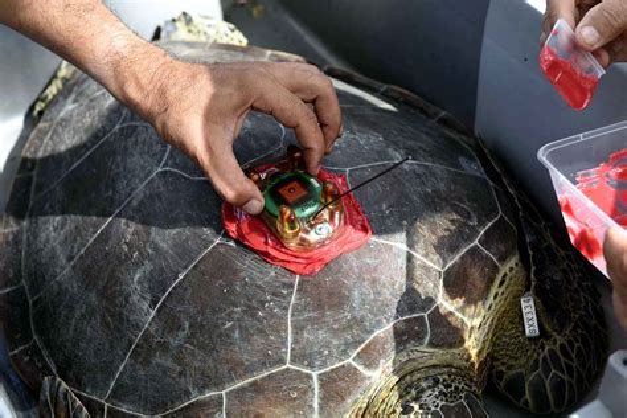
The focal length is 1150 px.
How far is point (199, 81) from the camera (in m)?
0.786
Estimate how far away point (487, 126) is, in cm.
103.0
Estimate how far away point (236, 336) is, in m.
0.825
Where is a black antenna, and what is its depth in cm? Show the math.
Position in the image: (360, 185)
Opposite edges: (310, 218), (410, 156)
Size in pixels = √((410 - 310)² + (218 - 156)²) = 118 px
Actual size ≈ 9.0 cm
Distance from the camera = focal length × actual size / size in pixels = 1150 × 9.0 / 118 = 87.7 cm
